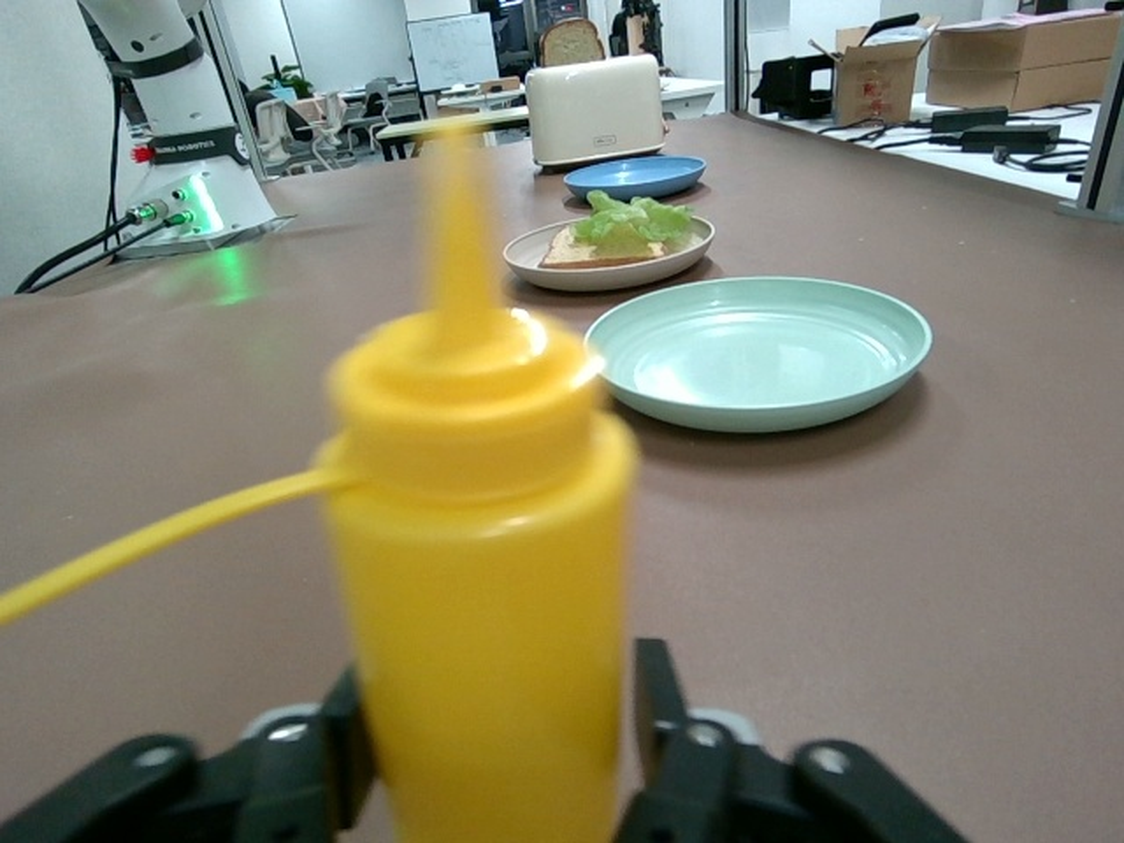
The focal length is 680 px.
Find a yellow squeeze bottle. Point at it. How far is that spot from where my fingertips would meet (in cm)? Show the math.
Where the fingertips would meet: at (521, 671), depth: about 16.4 cm
Yellow squeeze bottle: at (478, 518), depth: about 8.6 cm
Forward = object depth - fingertip depth = 8.6 - 16.4 = -7.8 cm
Right of the fingertips: about 0.0 cm
Down from the fingertips: about -4.8 cm
Straight-line distance = sqrt(forward^2 + right^2 + down^2) = sqrt((-7.8)^2 + 0.0^2 + (-4.8)^2) = 9.2 cm
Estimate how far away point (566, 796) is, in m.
0.113
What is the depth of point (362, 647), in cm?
10.2
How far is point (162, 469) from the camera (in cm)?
39.7
